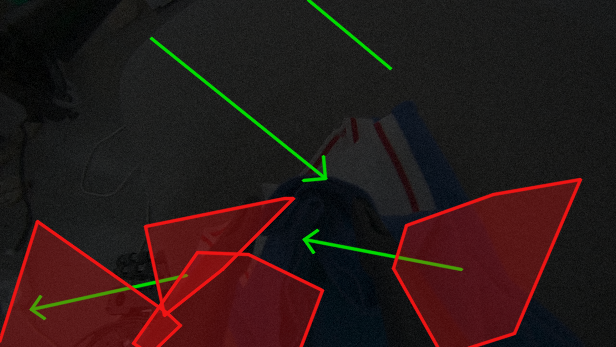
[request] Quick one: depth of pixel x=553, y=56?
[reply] 7.2in
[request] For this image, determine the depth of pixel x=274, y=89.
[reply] 9.4in
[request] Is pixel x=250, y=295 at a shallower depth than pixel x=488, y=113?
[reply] Yep
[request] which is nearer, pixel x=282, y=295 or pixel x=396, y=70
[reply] Pixel x=282, y=295
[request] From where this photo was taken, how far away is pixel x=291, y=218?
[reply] 5.6in
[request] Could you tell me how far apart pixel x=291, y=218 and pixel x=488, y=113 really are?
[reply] 6.6in
